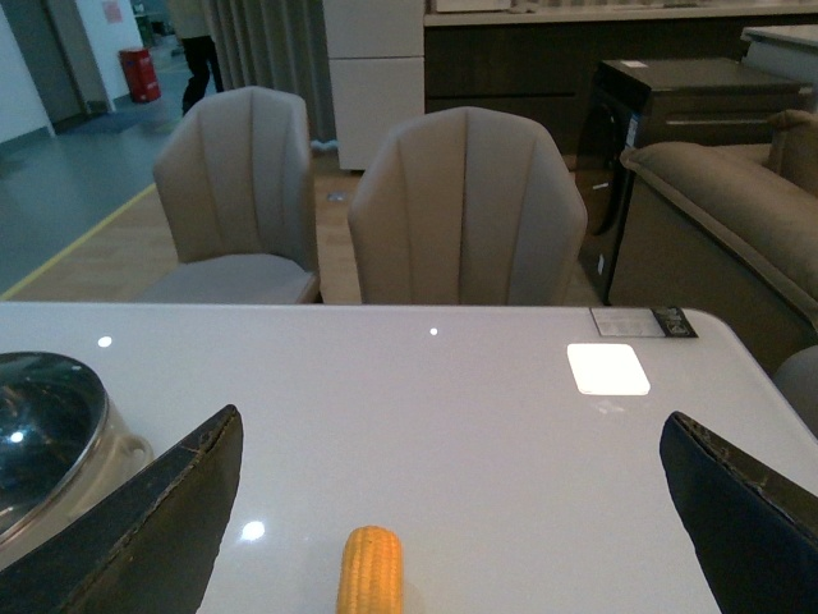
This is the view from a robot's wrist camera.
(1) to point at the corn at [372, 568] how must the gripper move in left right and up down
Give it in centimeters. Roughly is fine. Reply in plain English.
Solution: The offset is 4 centimeters to the left and 28 centimeters down.
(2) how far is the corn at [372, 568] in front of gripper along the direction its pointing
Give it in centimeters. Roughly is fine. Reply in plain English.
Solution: Around 15 centimeters forward.
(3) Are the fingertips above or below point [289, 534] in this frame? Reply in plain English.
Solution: The fingertips appear above point [289, 534] in the frame.
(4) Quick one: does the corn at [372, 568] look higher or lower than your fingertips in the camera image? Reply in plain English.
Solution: The corn at [372, 568] is lower in the camera image.
